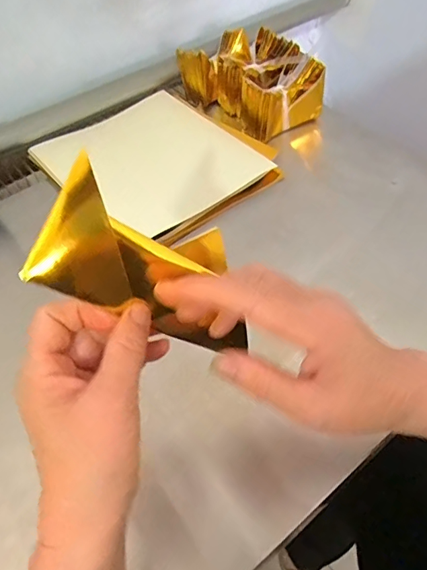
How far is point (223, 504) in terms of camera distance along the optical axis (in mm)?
481

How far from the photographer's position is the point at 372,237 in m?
0.50

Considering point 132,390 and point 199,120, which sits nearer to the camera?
point 132,390

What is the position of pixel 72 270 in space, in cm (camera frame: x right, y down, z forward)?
(-7.6, -0.8, 25.1)

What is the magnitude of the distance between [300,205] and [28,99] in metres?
0.40

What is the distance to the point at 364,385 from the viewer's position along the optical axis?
243 mm

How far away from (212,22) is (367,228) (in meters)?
0.46

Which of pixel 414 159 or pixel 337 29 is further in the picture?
pixel 337 29

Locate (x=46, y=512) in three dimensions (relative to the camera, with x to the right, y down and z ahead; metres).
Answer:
(-0.083, 0.113, 0.232)

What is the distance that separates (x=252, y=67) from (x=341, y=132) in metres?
0.15

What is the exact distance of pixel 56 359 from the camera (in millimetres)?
257

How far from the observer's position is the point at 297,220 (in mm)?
532

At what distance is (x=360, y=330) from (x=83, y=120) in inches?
21.85

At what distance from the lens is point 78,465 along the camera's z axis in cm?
23.0

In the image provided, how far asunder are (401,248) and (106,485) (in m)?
0.38

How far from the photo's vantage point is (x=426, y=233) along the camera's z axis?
1.611 ft

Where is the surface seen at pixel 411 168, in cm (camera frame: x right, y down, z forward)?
(24.2, -14.3, 56.3)

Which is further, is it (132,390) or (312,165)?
(312,165)

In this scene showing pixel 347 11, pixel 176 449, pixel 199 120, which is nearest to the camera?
pixel 176 449

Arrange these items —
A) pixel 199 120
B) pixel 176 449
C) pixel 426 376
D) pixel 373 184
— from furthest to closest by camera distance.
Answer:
pixel 199 120 > pixel 373 184 > pixel 176 449 > pixel 426 376

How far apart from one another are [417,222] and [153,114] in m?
0.39

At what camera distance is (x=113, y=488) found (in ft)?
0.76

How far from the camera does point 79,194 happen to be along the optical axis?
24.5 centimetres
